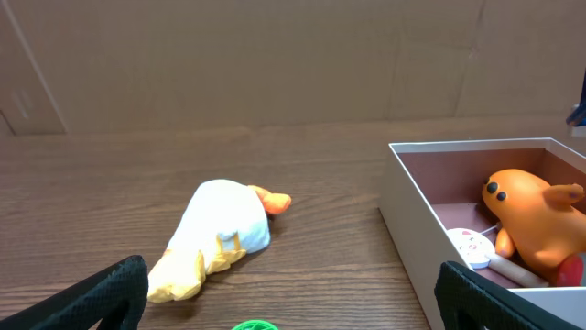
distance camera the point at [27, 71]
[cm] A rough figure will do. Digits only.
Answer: 53
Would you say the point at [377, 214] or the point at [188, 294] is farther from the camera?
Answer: point at [377, 214]
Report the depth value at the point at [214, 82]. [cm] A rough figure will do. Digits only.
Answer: 56
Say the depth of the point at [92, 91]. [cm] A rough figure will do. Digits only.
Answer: 56
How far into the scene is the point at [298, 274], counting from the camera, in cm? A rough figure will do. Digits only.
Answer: 30
